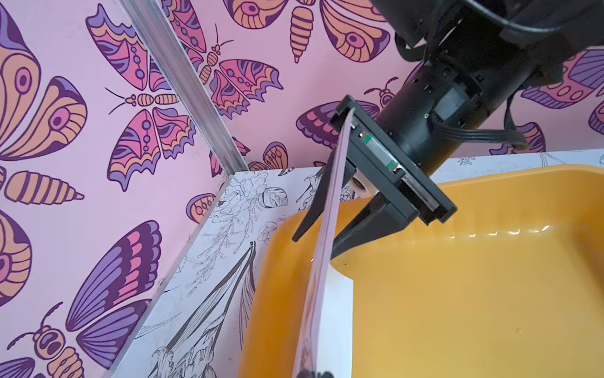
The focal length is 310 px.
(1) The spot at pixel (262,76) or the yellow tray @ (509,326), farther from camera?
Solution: The spot at pixel (262,76).
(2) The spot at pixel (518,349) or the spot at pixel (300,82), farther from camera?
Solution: The spot at pixel (300,82).
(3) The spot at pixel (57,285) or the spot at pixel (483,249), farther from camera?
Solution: The spot at pixel (57,285).
